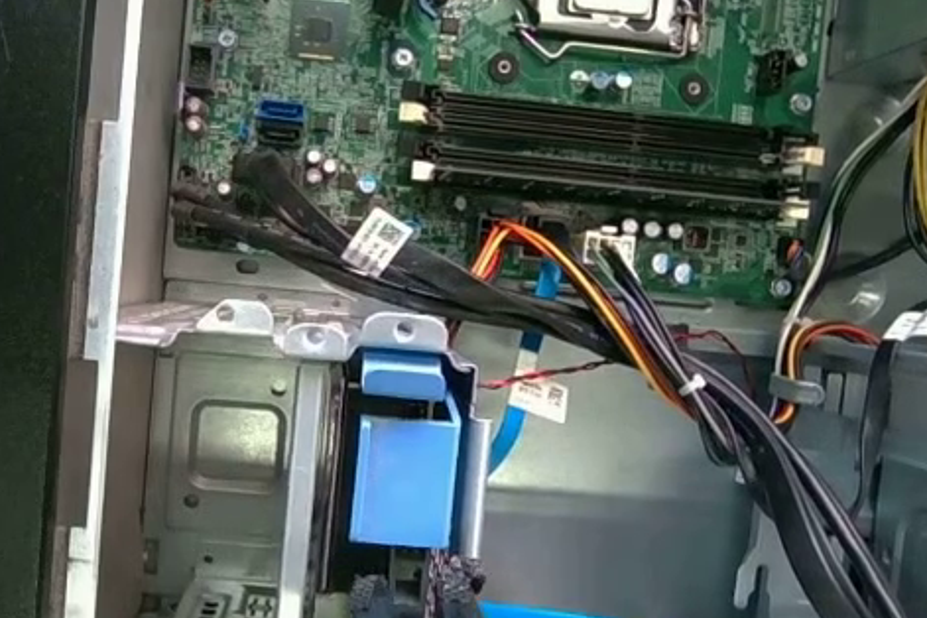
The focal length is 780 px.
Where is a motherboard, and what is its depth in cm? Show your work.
Position in the image: (548, 26)
Edge pixels: (190, 24), (820, 67)
Apparent span = sqrt((820 - 190)^2 + (67 - 24)^2) = 631 px
Physical span ≈ 24.4 cm
Depth = focal length * physical span / apparent span = 780 * 24.4 / 631 = 30.2 cm
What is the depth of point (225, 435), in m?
0.312
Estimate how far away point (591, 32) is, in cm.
29.4
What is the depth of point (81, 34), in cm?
13.6
